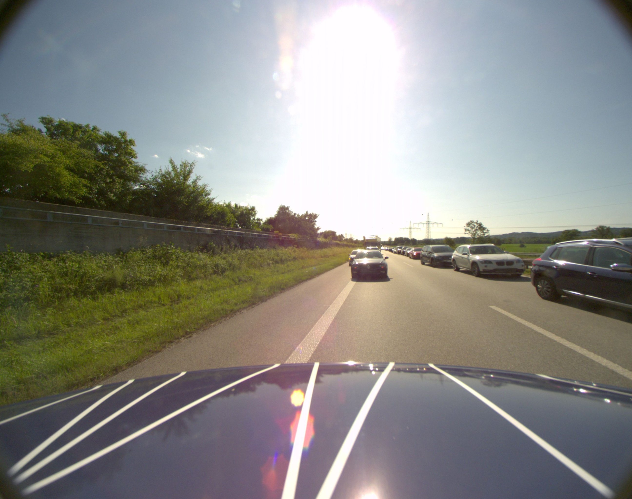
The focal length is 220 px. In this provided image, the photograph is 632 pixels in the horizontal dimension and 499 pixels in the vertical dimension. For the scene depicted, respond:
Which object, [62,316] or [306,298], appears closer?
[62,316]

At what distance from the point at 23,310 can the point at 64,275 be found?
1.19 meters

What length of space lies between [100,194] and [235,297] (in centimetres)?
685

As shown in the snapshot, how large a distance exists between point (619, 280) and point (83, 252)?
12.9 metres

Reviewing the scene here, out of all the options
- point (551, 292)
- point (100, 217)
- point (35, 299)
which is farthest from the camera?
point (100, 217)

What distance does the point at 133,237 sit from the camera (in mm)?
8235

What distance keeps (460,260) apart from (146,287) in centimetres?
1429

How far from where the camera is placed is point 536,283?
6157mm

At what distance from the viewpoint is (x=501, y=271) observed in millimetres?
9581

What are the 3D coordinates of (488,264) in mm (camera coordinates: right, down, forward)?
(7680, 571, 9932)

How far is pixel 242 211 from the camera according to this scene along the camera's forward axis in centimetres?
1763

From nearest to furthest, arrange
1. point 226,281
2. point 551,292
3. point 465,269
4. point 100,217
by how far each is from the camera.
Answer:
point 551,292
point 100,217
point 226,281
point 465,269

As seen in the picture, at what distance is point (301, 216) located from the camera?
110 ft

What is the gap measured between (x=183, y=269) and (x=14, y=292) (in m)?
4.27

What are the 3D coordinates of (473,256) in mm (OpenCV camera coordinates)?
(8281, 250, 11776)

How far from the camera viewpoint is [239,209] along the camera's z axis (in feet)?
58.3

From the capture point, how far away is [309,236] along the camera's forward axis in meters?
31.1

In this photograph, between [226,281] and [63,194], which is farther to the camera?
[226,281]

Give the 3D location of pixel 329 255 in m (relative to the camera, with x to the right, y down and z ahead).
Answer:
(1.86, 0.56, 33.31)

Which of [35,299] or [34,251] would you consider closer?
[35,299]

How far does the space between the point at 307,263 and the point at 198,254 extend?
11239mm

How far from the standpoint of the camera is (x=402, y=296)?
7.42 meters

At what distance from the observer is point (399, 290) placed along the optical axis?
28.1ft
